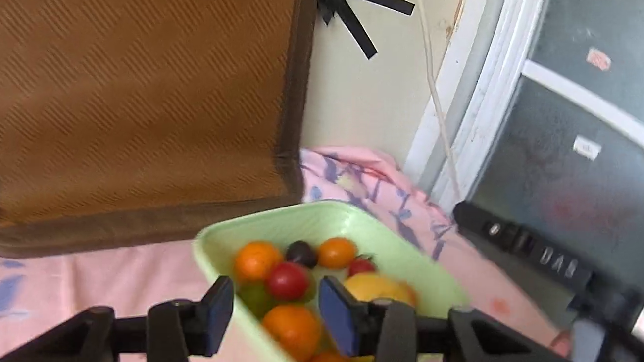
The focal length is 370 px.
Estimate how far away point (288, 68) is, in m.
0.391
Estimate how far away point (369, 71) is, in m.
0.480
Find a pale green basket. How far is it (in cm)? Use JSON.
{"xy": [312, 221], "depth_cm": 34.6}
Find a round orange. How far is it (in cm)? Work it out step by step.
Pixel: (292, 326)
Opposite edges: (274, 307), (316, 349)
Apparent size = √((316 − 274)² + (349 − 307)²) = 59 px
Real size ≈ 3.7 cm
Depth = focal length × real size ÷ apparent size = 370 × 3.7 ÷ 59 = 23.2 cm
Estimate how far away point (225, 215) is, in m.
0.381
